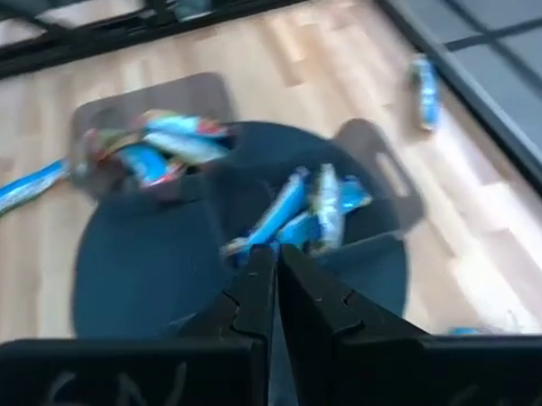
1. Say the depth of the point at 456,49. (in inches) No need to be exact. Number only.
73
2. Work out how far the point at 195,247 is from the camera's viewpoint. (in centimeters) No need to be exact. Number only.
42
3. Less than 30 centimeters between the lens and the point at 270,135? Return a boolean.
False
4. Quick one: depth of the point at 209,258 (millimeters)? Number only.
414
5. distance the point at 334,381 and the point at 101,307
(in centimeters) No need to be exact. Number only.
39
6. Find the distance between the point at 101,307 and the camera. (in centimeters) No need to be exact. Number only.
39
